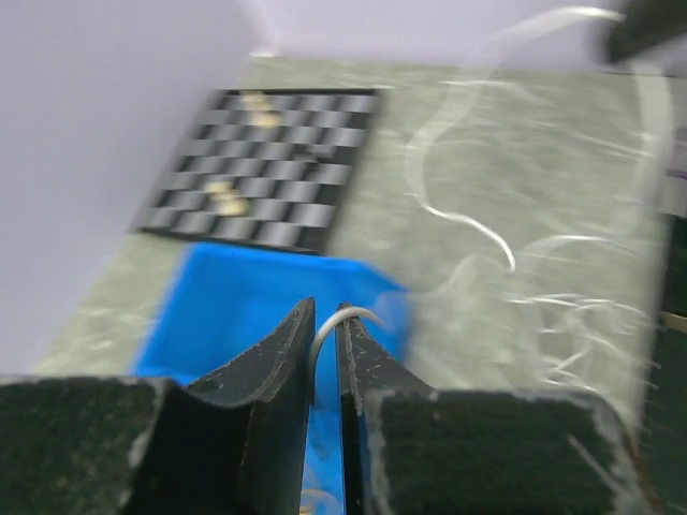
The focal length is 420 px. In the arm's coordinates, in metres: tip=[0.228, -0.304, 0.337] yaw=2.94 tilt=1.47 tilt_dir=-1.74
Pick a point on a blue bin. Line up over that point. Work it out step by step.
Blue bin: pixel (232, 294)
Spot straight below the gripper: (429, 454)
Error right in the image ≈ -0.219 m
Error up in the image ≈ 0.185 m
Image right, in the arm's axes = (cos(yaw), sin(yaw)) = (cos(2.94), sin(2.94)) = (-0.980, 0.200)
Image up, in the arm's axes = (-sin(yaw), cos(yaw)) = (-0.200, -0.980)
Move = error right × image right + error up × image up = -0.219 × (-0.980, 0.200) + 0.185 × (-0.200, -0.980) = (0.178, -0.225) m
Goal = tip + move = (0.228, -0.304) + (0.178, -0.225) = (0.406, -0.529) m
Length of the move = √(0.178² + (-0.225)²) = 0.287 m
Lined up already (within 0.02 m)? 0.287 ≥ 0.02, so no
